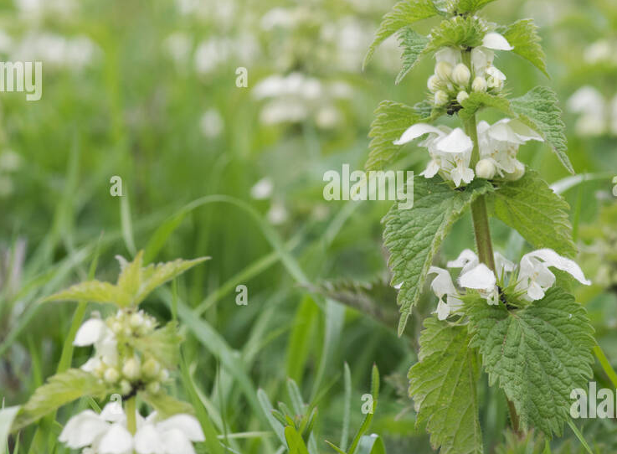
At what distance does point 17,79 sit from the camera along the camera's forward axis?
3.22 m

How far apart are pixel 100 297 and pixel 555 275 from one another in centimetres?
68

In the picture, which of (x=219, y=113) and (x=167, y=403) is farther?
(x=219, y=113)

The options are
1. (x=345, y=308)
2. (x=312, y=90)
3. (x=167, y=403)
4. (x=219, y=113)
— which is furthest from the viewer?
(x=219, y=113)

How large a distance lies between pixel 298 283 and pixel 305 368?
15.4 inches

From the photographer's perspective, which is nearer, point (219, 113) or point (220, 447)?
point (220, 447)

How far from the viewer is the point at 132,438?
122 centimetres

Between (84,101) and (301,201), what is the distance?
52.7 inches

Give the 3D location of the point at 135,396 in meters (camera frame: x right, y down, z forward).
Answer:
(-0.23, 0.23, 1.25)

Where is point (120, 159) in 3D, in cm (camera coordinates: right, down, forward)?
(-58, -21, 288)

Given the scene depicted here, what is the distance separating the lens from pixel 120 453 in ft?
3.97

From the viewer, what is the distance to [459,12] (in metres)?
1.36

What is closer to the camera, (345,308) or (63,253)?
(345,308)

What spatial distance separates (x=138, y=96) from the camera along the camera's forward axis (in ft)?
11.9

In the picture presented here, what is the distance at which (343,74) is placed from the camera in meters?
2.69

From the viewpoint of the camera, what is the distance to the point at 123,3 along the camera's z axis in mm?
5503

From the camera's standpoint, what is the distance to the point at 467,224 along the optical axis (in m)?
2.64

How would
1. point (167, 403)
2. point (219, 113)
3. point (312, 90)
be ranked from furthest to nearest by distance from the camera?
point (219, 113) → point (312, 90) → point (167, 403)

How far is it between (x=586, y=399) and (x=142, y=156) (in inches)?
70.5

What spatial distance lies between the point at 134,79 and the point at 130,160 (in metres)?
1.04

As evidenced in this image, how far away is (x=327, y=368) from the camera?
212 centimetres

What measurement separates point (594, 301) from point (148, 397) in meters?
1.43

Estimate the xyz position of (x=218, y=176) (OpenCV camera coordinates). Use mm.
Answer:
(-261, -147, 2687)
